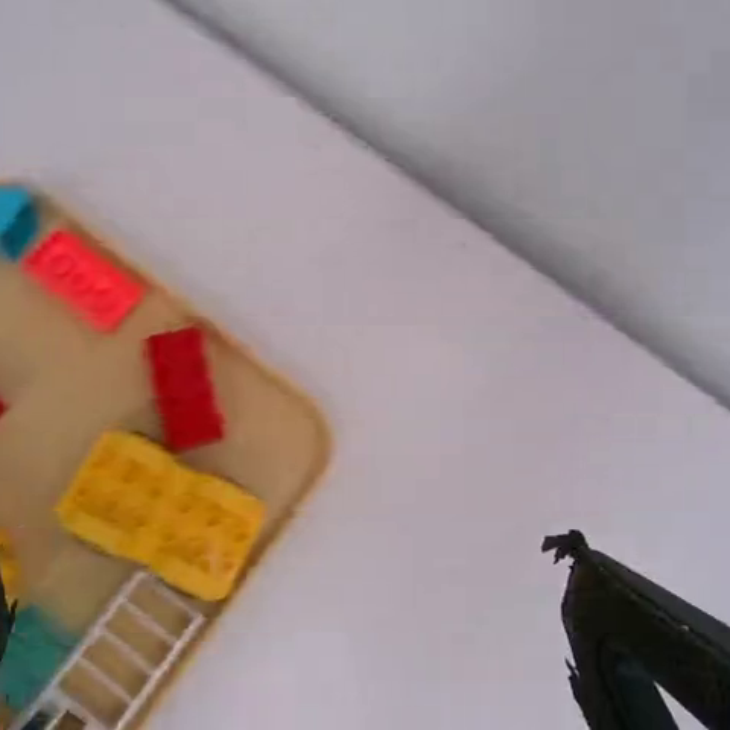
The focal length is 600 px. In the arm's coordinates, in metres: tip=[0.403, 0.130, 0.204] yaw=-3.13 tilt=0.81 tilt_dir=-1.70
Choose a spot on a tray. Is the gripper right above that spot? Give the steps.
Tray: pixel (88, 380)
Spot straight below the gripper: (222, 582)
Error right in the image ≈ -0.078 m
Error up in the image ≈ 0.107 m
Image right, in the arm's axes = (cos(yaw), sin(yaw)) = (cos(-3.13), sin(-3.13)) = (-1.000, -0.012)
Image up, in the arm's axes = (-sin(yaw), cos(yaw)) = (0.012, -1.000)
Move = error right × image right + error up × image up = -0.078 × (-1.000, -0.012) + 0.107 × (0.012, -1.000) = (0.079, -0.106) m
Goal = tip + move = (0.403, 0.130) + (0.079, -0.106) = (0.482, 0.024) m
Distance to move = √(0.079² + (-0.106)²) = 0.132 m
Lined up (within 0.02 m)? 0.132 ≥ 0.02, so no
